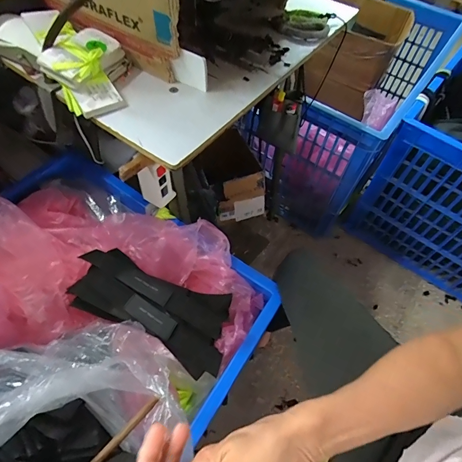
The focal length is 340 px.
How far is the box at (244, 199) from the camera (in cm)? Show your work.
Edges: (241, 177), (241, 220)
True span ~ 12.9 cm
Span in the image = 220 - 177 = 43 px
Depth = focal length * true span / span in the image = 340 * 12.9 / 43 = 102.0 cm
